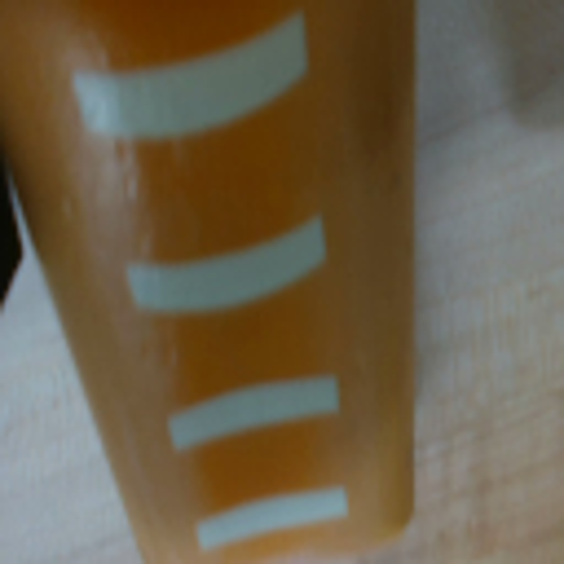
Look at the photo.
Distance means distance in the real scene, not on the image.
Prompt: how far the point at column 522, row 68 from the point at column 522, row 469
Response: 2.3 inches

Prompt: Work out how far the point at column 464, row 376 is from the camera's viewpoint.
Response: 3.9 inches

Prompt: Which of the point at column 522, row 469 and the point at column 486, row 152 is at the front, depth-wise?
Response: the point at column 486, row 152

Prompt: Checking: how far is the point at column 2, row 407 from my camera right now?
Response: 3.6 inches

Prompt: Distance of the point at column 464, row 376 relative to the point at column 2, row 407?
Response: 3.1 inches

